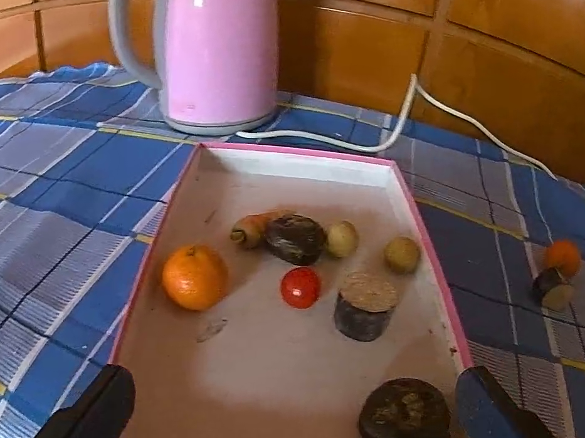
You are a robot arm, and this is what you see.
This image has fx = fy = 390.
[request] If the gripper traveled in a straight line from the camera to each object, which trip would be shorter, the pink kettle or the red tomato near 302,285?
[reply] The red tomato.
[request] If a hand at the photo's centre reaches for the dark round fruit near 407,415, does it go left or right?
[reply] Right.
[request] If you swept your eyes down from the top edge of the picture, which of the pink kettle or the red tomato near 302,285 would you come to first?
[reply] The pink kettle.
[request] In a photo editor, should I drag the dark round fruit near 407,415 right or left to bring it horizontally closer to the red tomato near 302,285?
[reply] Left.
[request] Relative to the pink kettle, does the red tomato near 302,285 belong to the foreground or the background of the shot?
[reply] The foreground.
[request] Going left to right through the image, is the red tomato near 302,285 the first of the pink kettle and the red tomato near 302,285 you would count?
[reply] No.
